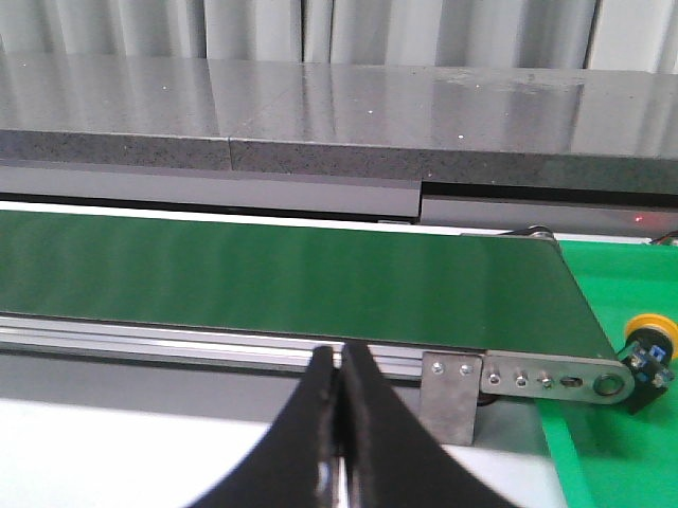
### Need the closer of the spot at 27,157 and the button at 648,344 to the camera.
The button at 648,344

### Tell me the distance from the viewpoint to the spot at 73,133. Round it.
61 centimeters

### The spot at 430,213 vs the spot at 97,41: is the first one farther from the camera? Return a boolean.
False

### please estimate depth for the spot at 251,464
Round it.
7 centimeters

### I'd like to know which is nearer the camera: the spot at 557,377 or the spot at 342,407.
The spot at 342,407

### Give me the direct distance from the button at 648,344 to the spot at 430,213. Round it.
30 centimeters

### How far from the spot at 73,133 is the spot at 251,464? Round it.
63 centimeters

